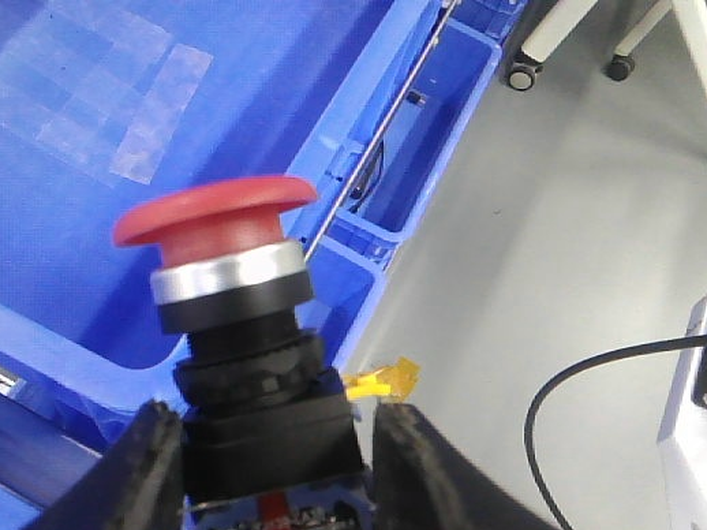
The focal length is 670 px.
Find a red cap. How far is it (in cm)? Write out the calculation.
Position in the image: (228, 217)
Edges: (115, 242), (315, 197)
Apparent span = sqrt((315 - 115)^2 + (242 - 197)^2) = 205 px
True span ≈ 3.7 cm
Depth = focal length * true span / apparent span = 670 * 3.7 / 205 = 12.1 cm
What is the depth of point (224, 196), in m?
0.111
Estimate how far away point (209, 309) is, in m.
0.113
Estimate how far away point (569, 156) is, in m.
1.575
